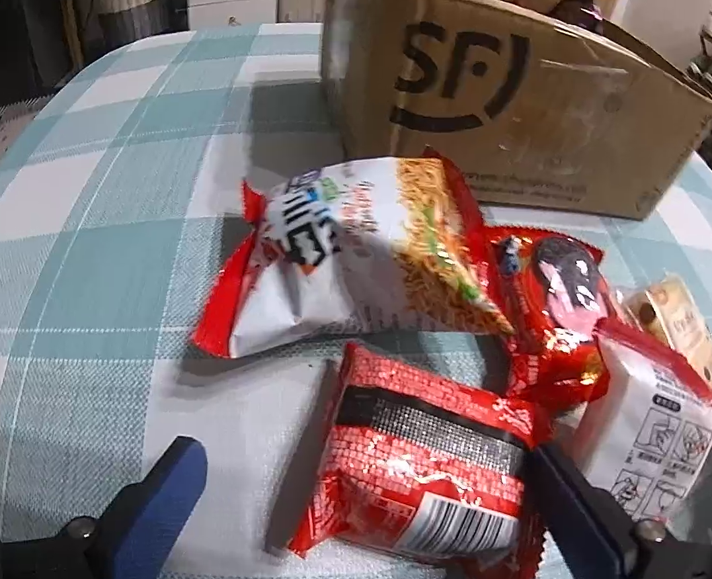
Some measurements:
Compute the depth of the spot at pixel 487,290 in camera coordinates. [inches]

4.7 in

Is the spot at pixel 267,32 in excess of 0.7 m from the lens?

no

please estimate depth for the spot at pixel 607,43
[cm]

12.7 cm

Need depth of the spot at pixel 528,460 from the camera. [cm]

10.0 cm

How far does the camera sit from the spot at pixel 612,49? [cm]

12.7 cm

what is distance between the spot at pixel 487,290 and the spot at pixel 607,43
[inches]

5.0 in

